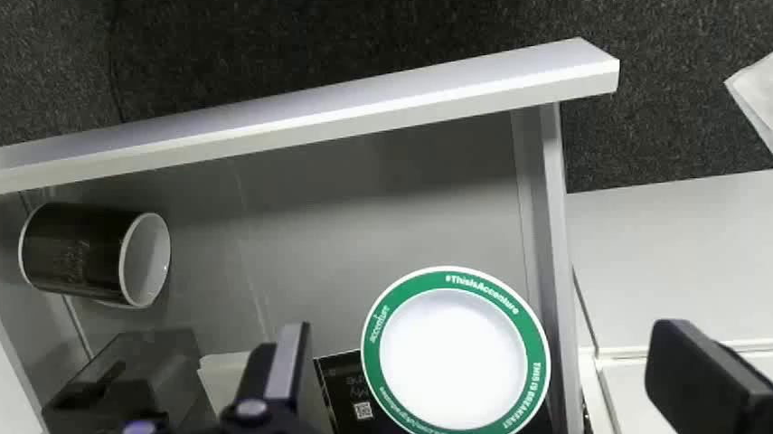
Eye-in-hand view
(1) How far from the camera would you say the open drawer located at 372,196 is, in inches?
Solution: I'd estimate 21.6in.
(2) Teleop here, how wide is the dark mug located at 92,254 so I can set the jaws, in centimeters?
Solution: About 8.3cm.
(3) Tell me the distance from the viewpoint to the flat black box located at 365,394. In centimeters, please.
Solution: It's about 61.8cm away.
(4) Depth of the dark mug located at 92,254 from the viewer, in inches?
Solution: I'd say 20.9in.
